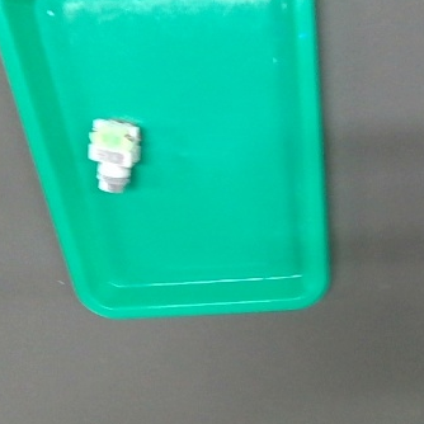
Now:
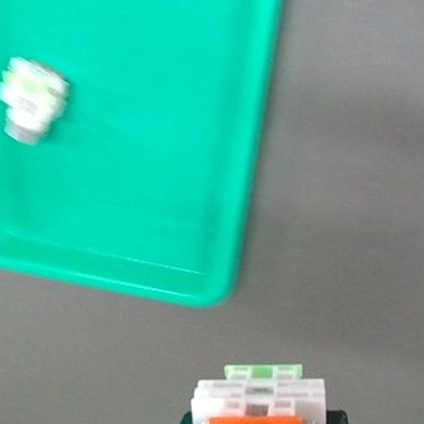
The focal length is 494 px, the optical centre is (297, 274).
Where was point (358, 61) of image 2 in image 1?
[397, 27]
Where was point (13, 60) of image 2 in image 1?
[95, 122]
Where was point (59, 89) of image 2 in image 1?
[133, 134]
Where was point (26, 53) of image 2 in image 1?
[103, 114]
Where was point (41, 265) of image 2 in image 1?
[150, 306]
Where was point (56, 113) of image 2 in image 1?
[135, 158]
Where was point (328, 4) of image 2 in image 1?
out of view
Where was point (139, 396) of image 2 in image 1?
[262, 418]
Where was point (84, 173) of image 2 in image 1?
[170, 209]
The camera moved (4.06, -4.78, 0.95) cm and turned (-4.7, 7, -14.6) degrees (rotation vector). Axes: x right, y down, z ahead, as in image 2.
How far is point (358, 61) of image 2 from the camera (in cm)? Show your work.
Same point in image 1: (397, 27)
Lens distortion: small
With the camera's turn undone = (397, 27) rotated by (4.7, -7, 14.6) degrees = (404, 8)
Parallax in y = 8 - 61 = -53 px
Pixels from centre = 8 - 274 = -266 px
Depth = (focal length * move down - pixels from centre * move ahead) / parallax = (494 * (-4.78) - (-266) * 0.95) / (-53) = (-2361.32 - (-252.7)) / (-53) = -2108.62 / (-53) = 39.8 cm
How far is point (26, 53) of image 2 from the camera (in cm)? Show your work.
Same point in image 1: (103, 114)
Lens distortion: small
With the camera's turn undone = (103, 114) rotated by (4.7, -7, 14.6) degrees = (79, 2)
Parallax in x = 79 - 26 = 53 px
Pixels from centre = 79 - 297 = -218 px
Depth = (focal length * move right - pixels from centre * move ahead) / parallax = (494 * 4.06 - (-218) * 0.95) / 53 = (2005.64 - (-207.1)) / 53 = 2212.74 / 53 = 41.7 cm
